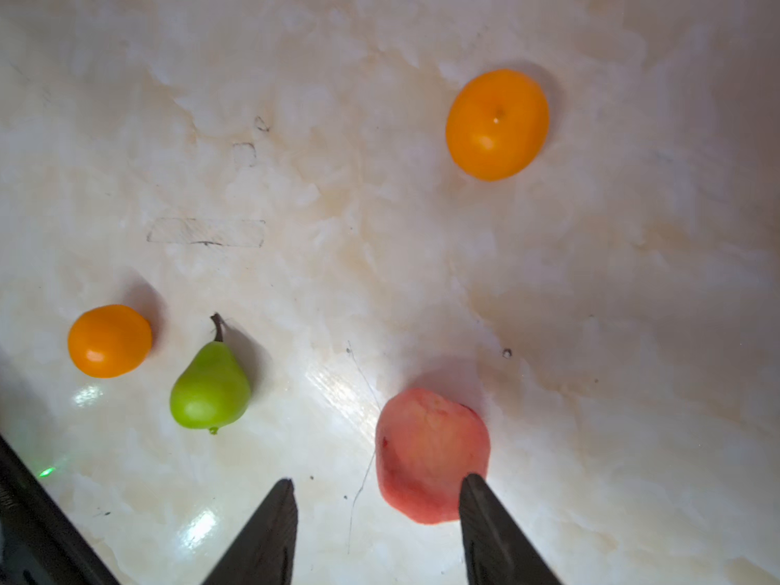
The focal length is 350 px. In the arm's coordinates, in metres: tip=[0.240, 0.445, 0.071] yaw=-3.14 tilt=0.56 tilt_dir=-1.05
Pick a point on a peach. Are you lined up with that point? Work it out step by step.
Peach: at (426, 447)
Spot straight below the gripper: (392, 462)
Error right in the image ≈ 0.011 m
Error up in the image ≈ 0.006 m
Image right, in the arm's axes = (cos(yaw), sin(yaw)) = (cos(-3.14), sin(-3.14)) = (-1.000, -0.002)
Image up, in the arm's axes = (-sin(yaw), cos(yaw)) = (0.002, -1.000)
Move = error right × image right + error up × image up = 0.011 × (-1.000, -0.002) + 0.006 × (0.002, -1.000) = (-0.011, -0.006) m
New position = tip + move = (0.240, 0.445) + (-0.011, -0.006) = (0.229, 0.439) m
Length of the move = √((-0.011)² + (-0.006)²) = 0.013 m
Lined up (within 0.02 m)? 0.013 < 0.02, so yes
